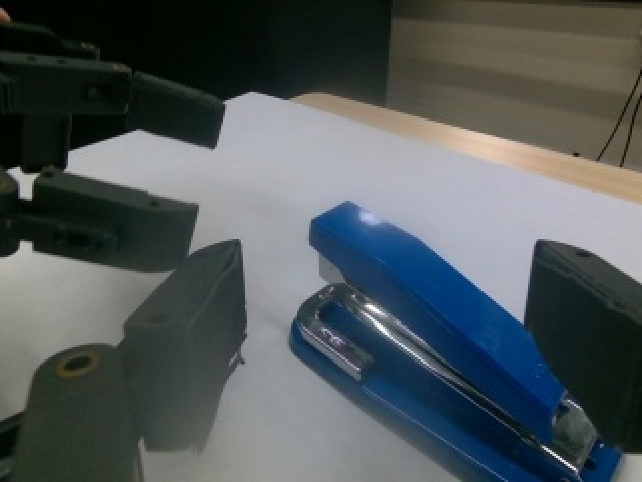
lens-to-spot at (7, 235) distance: 0.110 m
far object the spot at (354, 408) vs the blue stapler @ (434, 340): The spot at (354, 408)
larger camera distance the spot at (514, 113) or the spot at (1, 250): The spot at (514, 113)
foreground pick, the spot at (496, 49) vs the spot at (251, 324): The spot at (251, 324)
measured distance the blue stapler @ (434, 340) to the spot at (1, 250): 0.129 m
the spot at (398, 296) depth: 0.155 m
